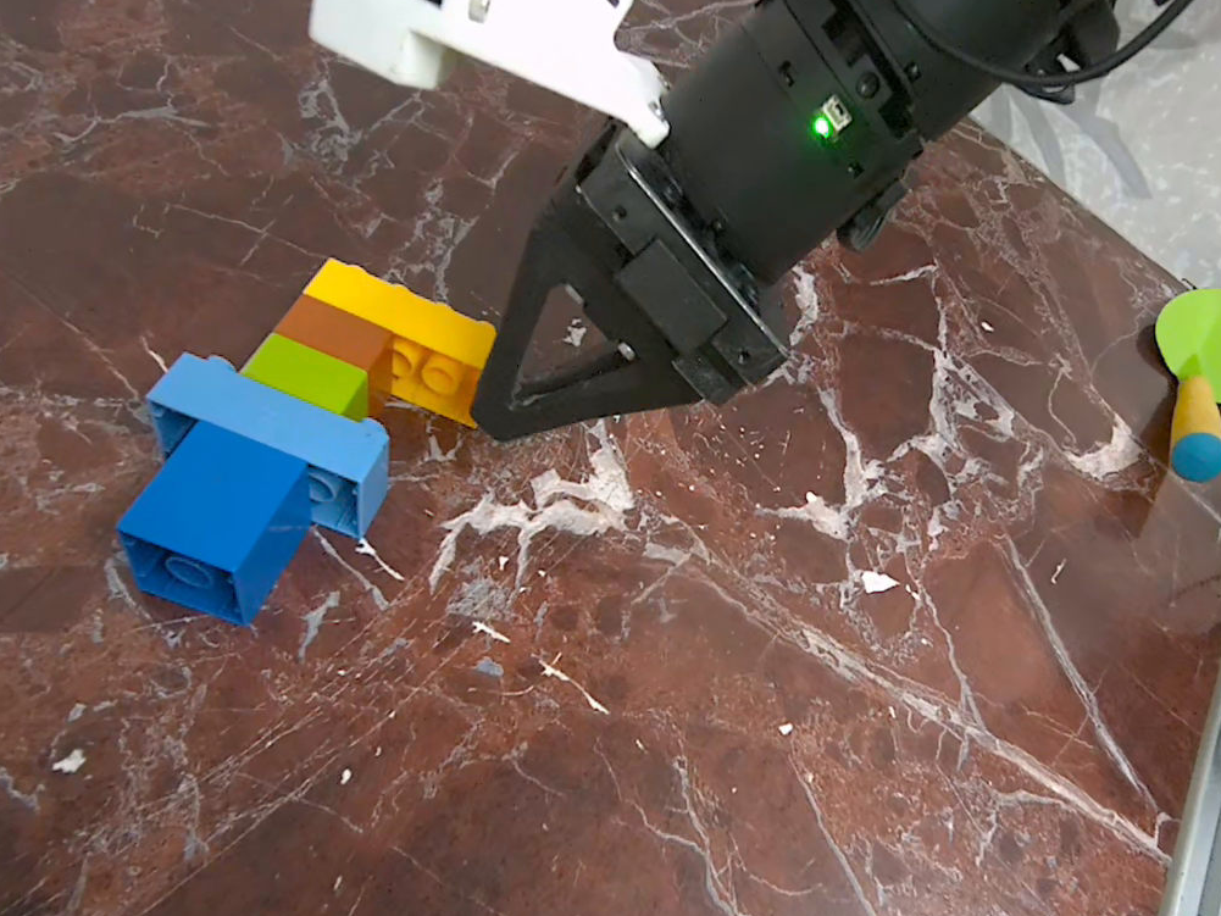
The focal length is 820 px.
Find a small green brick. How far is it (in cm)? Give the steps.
Position in the image: (301, 371)
Endpoints: (256, 352), (367, 399)
Span in pixels = √((367 - 256)² + (399 - 352)²) = 121 px
True span ≈ 3.6 cm
Distance = focal length · true span / span in pixels = 820 · 3.6 / 121 = 24.4 cm
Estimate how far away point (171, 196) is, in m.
0.32
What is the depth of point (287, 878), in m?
0.21
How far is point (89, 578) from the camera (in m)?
0.24
